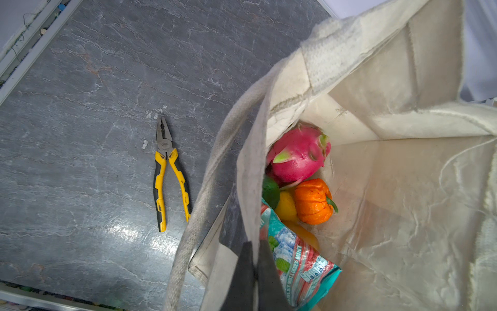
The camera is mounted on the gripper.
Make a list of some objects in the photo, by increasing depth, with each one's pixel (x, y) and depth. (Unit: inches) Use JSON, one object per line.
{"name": "pink dragon fruit", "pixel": [301, 151], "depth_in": 10.1}
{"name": "orange pumpkin", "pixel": [314, 205], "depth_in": 10.5}
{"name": "yellow lemon", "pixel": [285, 210], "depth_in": 11.0}
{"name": "yellow black pliers", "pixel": [166, 150], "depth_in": 11.4}

